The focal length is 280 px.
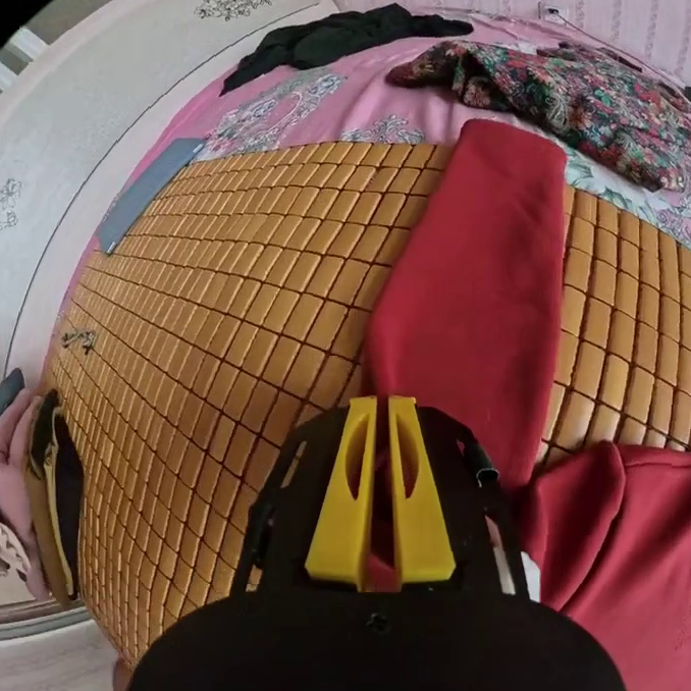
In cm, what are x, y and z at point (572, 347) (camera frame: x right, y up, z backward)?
(16.4, 0.6, -16.7)

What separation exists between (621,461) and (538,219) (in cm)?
20.7

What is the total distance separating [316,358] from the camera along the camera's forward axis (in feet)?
0.741

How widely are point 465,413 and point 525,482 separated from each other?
0.063 meters

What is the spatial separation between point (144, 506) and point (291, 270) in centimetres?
30.6

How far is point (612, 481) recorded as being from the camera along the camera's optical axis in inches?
4.58

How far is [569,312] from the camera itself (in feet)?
0.576

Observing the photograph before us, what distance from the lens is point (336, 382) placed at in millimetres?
213

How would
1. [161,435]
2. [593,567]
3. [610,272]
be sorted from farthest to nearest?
[161,435] → [610,272] → [593,567]

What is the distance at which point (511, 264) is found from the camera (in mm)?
201

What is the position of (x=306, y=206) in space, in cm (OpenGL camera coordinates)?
(-4.4, 15.0, -29.3)

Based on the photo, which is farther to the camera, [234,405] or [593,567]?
[234,405]

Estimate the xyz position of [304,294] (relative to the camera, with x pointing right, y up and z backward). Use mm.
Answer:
(-37, 46, -252)

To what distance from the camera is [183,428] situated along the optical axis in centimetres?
25.3

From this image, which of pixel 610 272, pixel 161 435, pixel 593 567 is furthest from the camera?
pixel 161 435

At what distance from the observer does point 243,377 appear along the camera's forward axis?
245 millimetres

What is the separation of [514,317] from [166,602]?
17.88 inches

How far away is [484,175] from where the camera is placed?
0.236 metres

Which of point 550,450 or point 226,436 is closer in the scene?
point 550,450

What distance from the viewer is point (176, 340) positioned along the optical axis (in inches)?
11.61

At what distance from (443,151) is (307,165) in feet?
0.526
